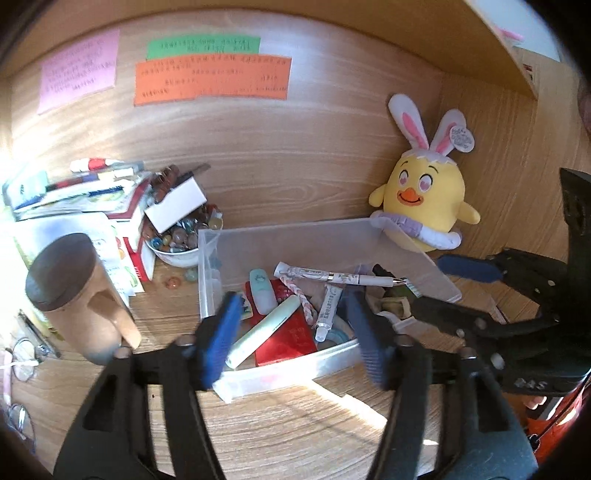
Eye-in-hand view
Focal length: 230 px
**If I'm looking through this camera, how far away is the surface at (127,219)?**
From the viewpoint of this photo, the surface at (127,219) is 17.8 cm away.

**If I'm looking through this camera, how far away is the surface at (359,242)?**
From the viewpoint of this photo, the surface at (359,242) is 31.4 cm away.

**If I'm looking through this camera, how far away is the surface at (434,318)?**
From the viewpoint of this photo, the surface at (434,318) is 11.6 cm away.

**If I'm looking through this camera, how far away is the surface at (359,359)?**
From the viewpoint of this photo, the surface at (359,359) is 19.8 cm away.

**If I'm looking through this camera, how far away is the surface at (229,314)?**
From the viewpoint of this photo, the surface at (229,314) is 9.6 cm away.

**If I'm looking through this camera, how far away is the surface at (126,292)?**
From the viewpoint of this photo, the surface at (126,292) is 21.2 cm away.

